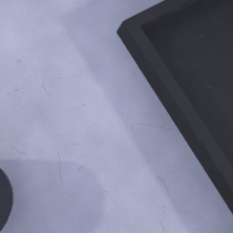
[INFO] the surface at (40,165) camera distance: 16.2cm
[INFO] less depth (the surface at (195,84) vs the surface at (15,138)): the surface at (15,138)
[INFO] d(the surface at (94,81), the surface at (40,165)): 5.5cm
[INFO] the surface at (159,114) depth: 18.6cm
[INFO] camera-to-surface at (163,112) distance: 18.7cm
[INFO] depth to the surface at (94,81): 18.0cm
